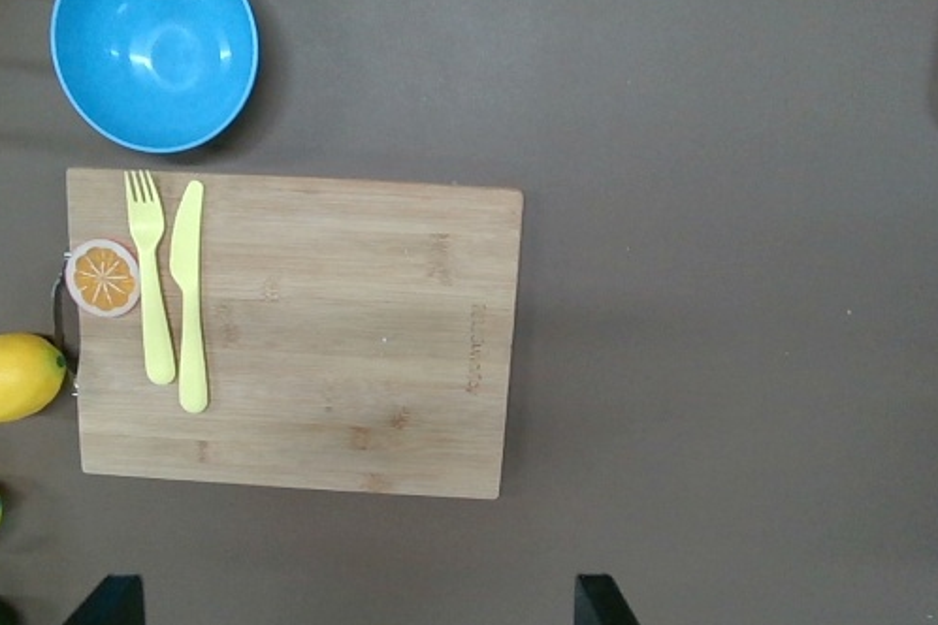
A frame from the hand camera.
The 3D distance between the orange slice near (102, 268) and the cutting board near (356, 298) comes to 0.190 meters.
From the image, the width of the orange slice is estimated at 0.056 meters.
